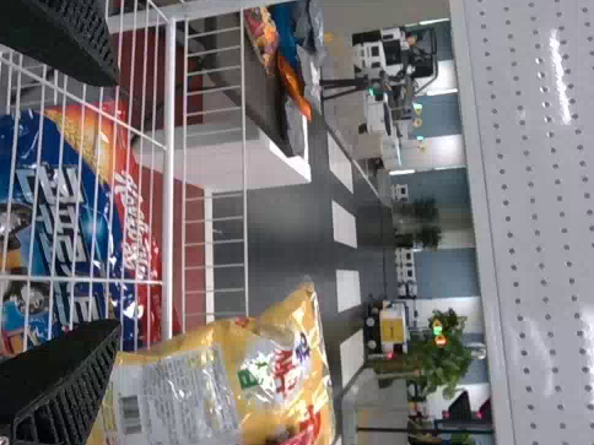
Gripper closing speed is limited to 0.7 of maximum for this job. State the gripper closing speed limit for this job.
The gripper closing speed limit is 0.7 of maximum.
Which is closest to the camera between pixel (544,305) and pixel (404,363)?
pixel (544,305)
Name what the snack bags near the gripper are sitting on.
A white wire rack
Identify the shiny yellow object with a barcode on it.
It is a yellow snack bag.
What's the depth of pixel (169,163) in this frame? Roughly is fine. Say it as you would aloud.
five hundred seventy-five millimetres
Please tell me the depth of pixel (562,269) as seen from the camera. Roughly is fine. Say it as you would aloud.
four hundred fifty-one millimetres
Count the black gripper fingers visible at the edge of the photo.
There are two black gripper fingers.
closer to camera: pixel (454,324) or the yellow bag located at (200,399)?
the yellow bag located at (200,399)
